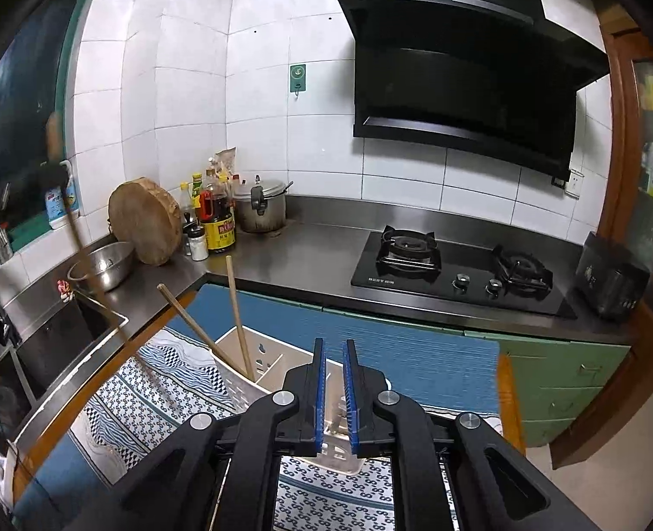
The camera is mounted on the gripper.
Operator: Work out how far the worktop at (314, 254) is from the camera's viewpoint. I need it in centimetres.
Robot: Looks like 88.0 cm.
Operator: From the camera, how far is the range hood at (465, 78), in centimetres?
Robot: Depth: 66.5 cm.
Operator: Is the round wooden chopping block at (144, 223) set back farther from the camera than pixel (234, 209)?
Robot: no
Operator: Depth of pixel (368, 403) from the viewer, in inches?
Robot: Roughly 3.0 in from the viewpoint.
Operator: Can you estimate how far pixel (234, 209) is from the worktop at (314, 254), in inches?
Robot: Roughly 15.9 in.
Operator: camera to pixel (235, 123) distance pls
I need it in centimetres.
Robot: Maybe 106.9 cm.
